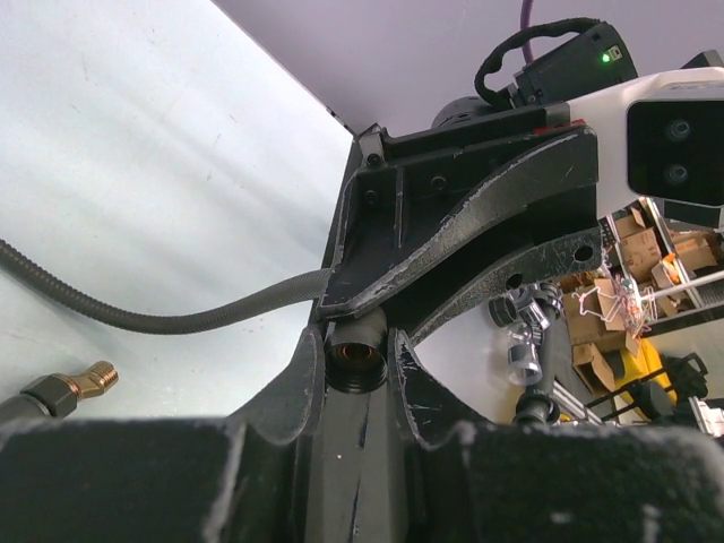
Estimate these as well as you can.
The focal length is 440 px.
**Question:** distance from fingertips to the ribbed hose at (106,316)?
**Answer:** About 262 mm.

